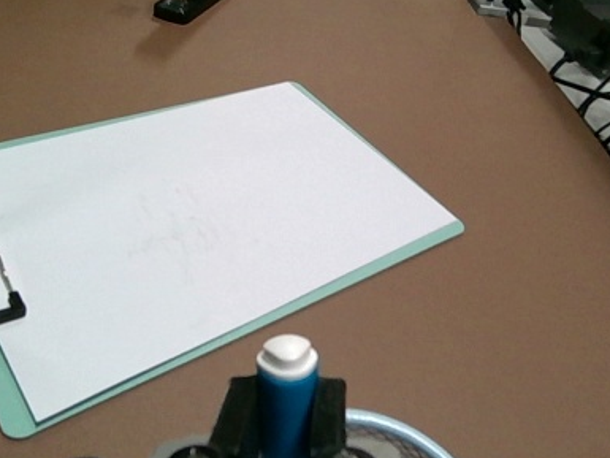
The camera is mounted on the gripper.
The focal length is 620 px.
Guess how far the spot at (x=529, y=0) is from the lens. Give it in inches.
Maybe 33.3 inches.
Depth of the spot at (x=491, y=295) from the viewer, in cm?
39.2 centimeters from the camera.
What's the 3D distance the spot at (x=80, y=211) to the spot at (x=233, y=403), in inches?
10.9 inches or so.
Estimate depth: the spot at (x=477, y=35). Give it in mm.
709 millimeters from the camera.
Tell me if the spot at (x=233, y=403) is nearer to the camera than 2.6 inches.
No.
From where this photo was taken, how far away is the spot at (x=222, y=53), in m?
Around 0.577 meters.
